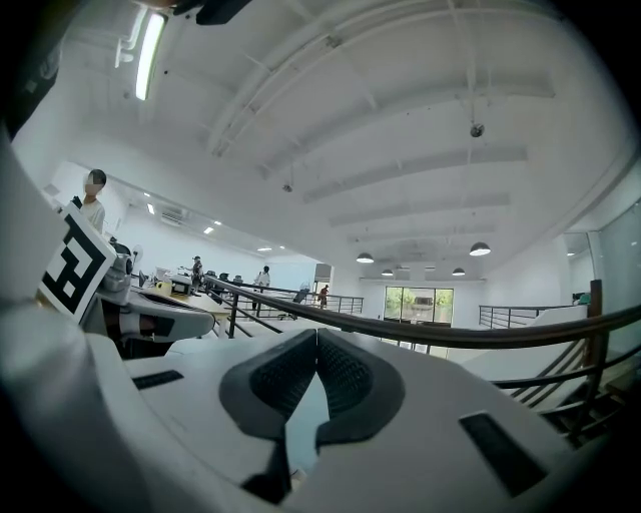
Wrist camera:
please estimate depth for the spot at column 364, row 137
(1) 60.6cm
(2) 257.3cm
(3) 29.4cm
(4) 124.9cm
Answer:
(2)
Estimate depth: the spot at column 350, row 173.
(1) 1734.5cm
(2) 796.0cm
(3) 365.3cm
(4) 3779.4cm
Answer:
(3)
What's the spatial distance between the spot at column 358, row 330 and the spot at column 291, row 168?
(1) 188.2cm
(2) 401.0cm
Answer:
(2)
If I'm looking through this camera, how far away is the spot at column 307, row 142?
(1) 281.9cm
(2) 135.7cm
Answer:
(1)
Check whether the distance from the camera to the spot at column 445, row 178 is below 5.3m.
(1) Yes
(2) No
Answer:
(1)
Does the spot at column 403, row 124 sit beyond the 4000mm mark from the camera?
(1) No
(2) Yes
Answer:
(1)
